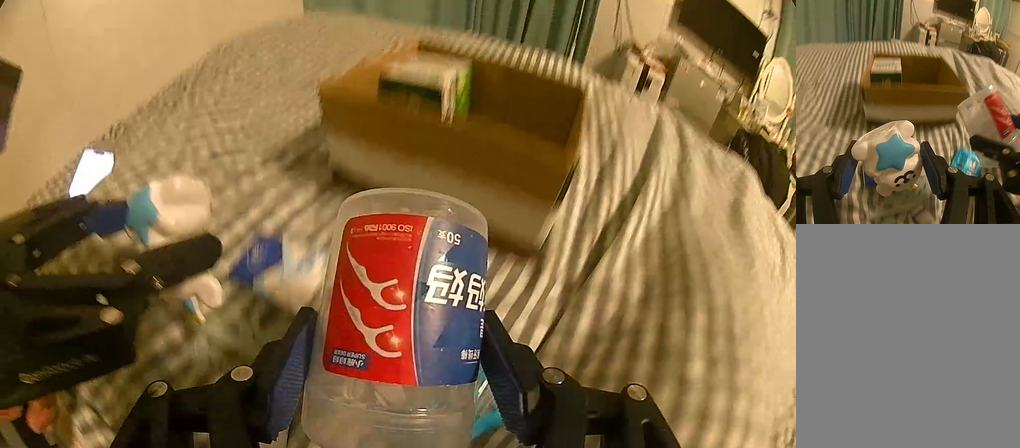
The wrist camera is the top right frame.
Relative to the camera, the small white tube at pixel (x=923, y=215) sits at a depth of 16.5 cm.
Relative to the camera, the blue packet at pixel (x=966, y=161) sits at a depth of 24.3 cm.
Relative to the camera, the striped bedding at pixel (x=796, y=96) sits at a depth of 30.8 cm.
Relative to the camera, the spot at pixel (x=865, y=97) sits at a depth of 23.3 cm.
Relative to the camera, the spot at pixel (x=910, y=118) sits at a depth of 28.0 cm.
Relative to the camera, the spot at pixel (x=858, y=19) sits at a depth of 167.9 cm.
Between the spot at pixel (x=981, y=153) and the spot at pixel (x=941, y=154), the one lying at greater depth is the spot at pixel (x=941, y=154).
